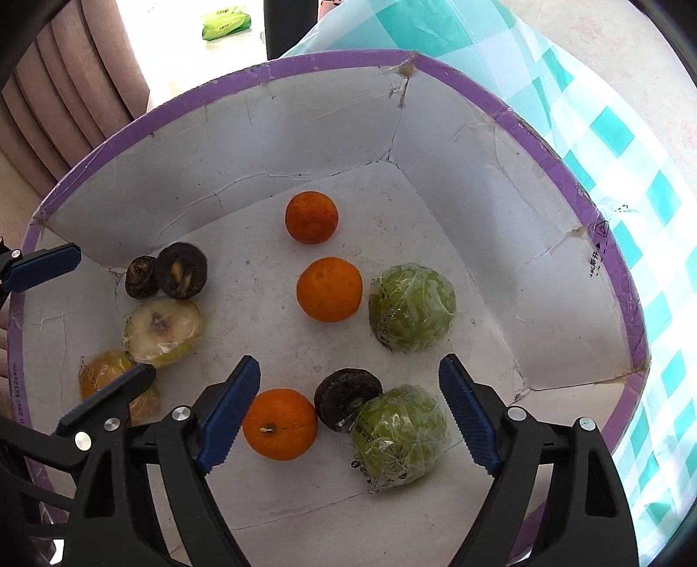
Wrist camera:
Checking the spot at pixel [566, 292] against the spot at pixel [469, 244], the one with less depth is the spot at pixel [566, 292].
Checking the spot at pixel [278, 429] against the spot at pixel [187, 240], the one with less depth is the spot at pixel [278, 429].
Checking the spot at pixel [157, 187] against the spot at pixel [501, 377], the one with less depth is the spot at pixel [157, 187].
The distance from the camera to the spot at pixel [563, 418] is 10.1 cm.
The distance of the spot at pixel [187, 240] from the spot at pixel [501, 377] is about 28.1 cm.
